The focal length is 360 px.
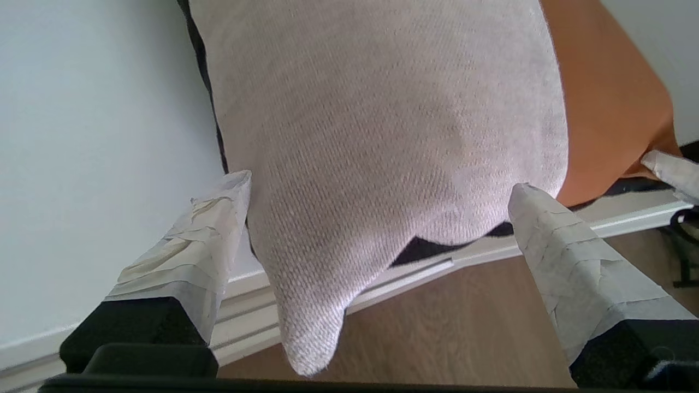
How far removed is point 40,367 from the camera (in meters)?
0.47

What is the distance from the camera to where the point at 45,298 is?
0.48 meters

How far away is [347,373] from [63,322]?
0.52m

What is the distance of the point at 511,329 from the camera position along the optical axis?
43.30 inches

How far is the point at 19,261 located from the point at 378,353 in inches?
26.41

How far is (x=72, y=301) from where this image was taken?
49.7cm

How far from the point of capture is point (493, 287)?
3.629ft

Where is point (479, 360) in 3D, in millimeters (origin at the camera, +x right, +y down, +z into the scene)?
(365, 441, 991)

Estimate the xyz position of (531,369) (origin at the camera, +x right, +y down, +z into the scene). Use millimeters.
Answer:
(568, 523, 1106)

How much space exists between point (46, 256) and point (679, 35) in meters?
0.83

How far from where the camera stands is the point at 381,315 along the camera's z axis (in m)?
0.86

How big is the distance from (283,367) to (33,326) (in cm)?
38.3

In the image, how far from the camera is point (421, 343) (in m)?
0.90

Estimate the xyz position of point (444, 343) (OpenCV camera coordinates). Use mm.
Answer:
(253, 372, 939)

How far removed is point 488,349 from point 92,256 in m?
0.99

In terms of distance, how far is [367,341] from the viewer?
0.82 meters

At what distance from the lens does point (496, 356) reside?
3.390 feet
